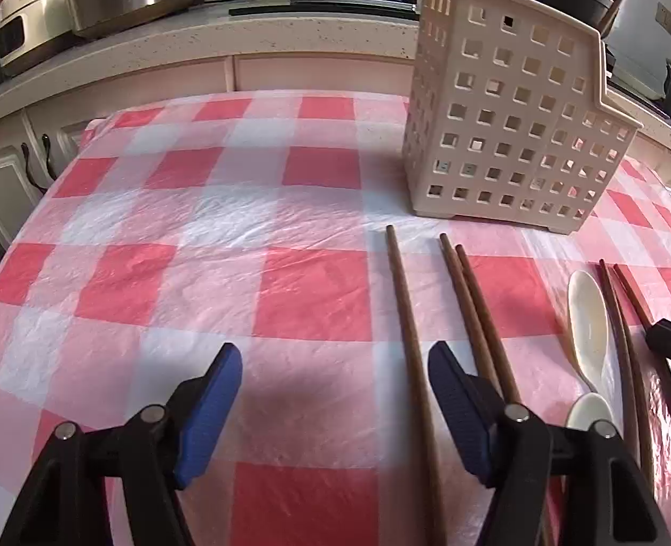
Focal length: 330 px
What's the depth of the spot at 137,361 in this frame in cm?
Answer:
13.4
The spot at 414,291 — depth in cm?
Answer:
16.9
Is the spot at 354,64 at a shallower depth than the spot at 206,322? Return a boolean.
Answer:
False
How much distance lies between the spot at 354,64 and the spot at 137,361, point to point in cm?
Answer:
34.4
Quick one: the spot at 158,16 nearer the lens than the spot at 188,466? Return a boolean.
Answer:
False
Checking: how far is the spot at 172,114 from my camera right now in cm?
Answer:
30.6
